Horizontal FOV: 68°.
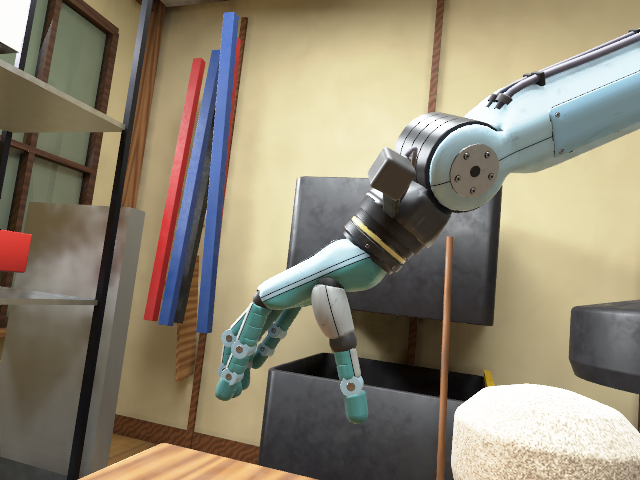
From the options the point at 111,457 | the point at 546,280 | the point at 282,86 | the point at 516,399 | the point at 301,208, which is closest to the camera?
the point at 516,399

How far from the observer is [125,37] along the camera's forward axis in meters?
3.202

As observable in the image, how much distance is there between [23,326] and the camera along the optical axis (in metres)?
1.716

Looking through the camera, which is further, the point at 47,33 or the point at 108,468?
the point at 47,33

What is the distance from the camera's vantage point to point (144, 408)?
305.5cm

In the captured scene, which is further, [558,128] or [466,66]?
[466,66]

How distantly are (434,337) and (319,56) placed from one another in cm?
186.9

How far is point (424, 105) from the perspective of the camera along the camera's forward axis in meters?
2.763

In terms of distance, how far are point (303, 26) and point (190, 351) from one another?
2.206 meters

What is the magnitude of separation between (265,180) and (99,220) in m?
1.439

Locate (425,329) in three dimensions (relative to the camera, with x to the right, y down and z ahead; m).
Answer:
(0.579, 0.491, 2.589)

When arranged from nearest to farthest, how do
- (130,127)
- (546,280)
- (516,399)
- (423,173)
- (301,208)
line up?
(423,173) → (516,399) → (130,127) → (301,208) → (546,280)

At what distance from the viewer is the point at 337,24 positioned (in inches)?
118.44

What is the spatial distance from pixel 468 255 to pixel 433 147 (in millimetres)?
1527

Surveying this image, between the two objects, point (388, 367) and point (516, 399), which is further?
point (388, 367)

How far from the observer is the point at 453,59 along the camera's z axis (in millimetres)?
2747

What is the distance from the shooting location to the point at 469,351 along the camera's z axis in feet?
8.218

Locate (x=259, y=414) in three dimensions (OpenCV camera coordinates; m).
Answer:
(-0.360, 1.040, 2.812)

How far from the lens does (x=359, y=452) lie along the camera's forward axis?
5.906 ft

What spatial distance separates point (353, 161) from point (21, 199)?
6.009 ft

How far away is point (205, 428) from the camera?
2.906m

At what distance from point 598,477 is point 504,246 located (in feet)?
6.246

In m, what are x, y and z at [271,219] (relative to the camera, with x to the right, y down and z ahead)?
(-0.304, -0.129, 2.963)
